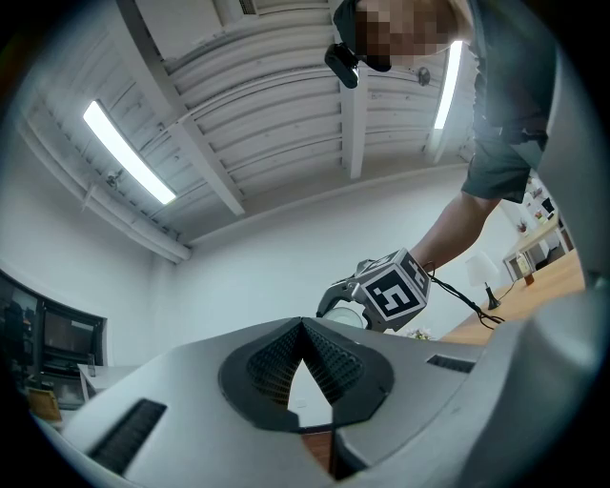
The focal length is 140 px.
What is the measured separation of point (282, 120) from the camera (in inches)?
41.83

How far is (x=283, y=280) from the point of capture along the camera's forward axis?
4.361ft

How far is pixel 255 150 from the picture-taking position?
1.220 meters

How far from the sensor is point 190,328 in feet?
4.026

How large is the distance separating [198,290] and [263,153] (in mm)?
1713

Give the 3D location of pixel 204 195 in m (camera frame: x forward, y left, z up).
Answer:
(1.430, 1.154, 0.523)

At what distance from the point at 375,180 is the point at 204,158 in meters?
1.778

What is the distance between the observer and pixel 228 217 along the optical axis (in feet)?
5.541

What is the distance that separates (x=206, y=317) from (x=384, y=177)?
8.576 ft

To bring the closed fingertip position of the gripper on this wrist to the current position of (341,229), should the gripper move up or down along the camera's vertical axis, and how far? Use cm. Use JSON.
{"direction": "up", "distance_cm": 17.5}

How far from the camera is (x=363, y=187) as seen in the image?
1.616m

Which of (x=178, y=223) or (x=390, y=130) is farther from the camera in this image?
(x=178, y=223)

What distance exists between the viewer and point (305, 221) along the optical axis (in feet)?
5.236

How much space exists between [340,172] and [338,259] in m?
1.092

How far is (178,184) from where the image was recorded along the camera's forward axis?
3.965 feet

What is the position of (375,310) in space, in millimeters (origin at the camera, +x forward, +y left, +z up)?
(208, -117, -114)

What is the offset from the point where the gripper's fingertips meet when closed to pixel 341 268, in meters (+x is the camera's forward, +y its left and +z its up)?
(1.164, -0.337, -0.199)

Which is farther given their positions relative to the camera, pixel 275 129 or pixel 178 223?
pixel 178 223

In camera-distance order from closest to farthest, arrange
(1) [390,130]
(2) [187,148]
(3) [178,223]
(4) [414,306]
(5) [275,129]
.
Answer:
(4) [414,306], (2) [187,148], (5) [275,129], (1) [390,130], (3) [178,223]

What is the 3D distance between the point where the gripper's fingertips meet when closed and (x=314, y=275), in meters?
1.219

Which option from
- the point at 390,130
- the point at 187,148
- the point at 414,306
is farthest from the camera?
the point at 390,130

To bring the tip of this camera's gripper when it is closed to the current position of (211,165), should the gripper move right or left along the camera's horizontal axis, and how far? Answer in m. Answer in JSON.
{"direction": "left", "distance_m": 0.794}

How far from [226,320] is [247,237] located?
0.947 meters

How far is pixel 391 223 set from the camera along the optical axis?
137.3 centimetres

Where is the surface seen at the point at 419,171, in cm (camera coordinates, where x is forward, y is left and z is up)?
(153.8, -159.1, 96.0)

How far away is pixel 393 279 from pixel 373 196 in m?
1.687

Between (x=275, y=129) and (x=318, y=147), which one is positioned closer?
(x=275, y=129)
